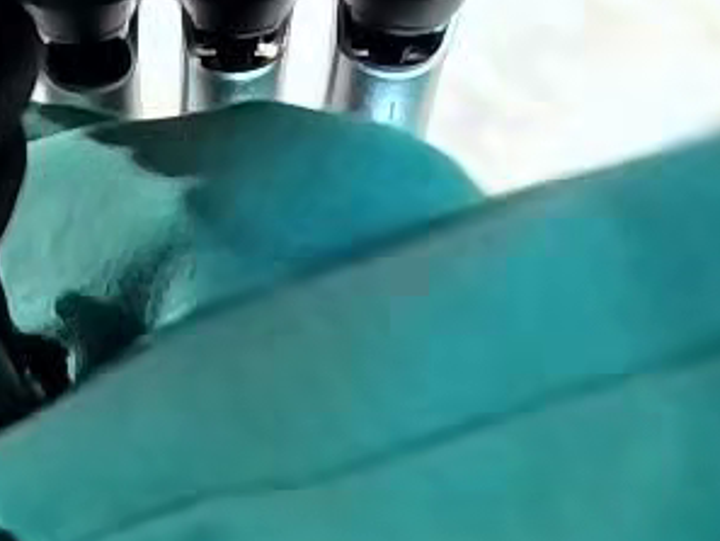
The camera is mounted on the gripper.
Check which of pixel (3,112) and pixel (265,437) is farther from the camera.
Looks like pixel (265,437).

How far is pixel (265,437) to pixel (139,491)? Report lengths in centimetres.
About 1.6 cm, straight-line.

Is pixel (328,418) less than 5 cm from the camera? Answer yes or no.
no

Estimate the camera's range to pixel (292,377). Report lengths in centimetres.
Depth: 9.0 cm.

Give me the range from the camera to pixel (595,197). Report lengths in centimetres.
Close to 10.5 cm.

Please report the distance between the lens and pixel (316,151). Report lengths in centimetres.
Around 10.3 cm.

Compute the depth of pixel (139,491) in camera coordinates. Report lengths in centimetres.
Estimated at 8.0 cm.

